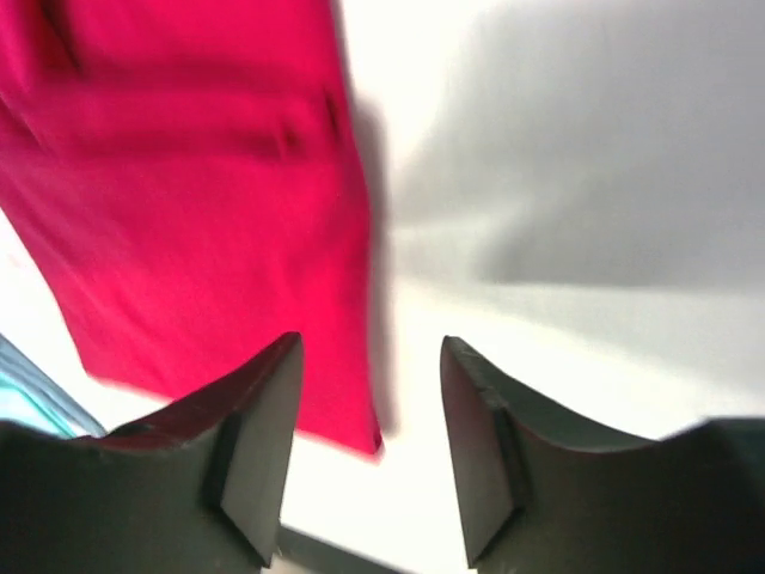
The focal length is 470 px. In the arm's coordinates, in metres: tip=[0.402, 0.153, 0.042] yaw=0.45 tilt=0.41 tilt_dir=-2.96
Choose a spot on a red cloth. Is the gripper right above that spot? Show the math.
Red cloth: at (184, 200)
Where the gripper would land: (408, 276)
Offset right in the image ~ -0.086 m
Offset up in the image ~ 0.018 m
Image right, in the arm's axes = (cos(yaw), sin(yaw)) = (cos(0.45), sin(0.45)) = (0.900, 0.435)
Image up, in the arm's axes = (-sin(yaw), cos(yaw)) = (-0.435, 0.900)
Move = offset right * image right + offset up * image up = -0.086 * (0.900, 0.435) + 0.018 * (-0.435, 0.900) = (-0.085, -0.021) m
Target = tip + move = (0.402, 0.153) + (-0.085, -0.021) = (0.317, 0.132) m
Distance to move = sqrt((-0.085)**2 + (-0.021)**2) = 0.088 m
Lined up (within 0.02 m)? 0.088 >= 0.02, so no
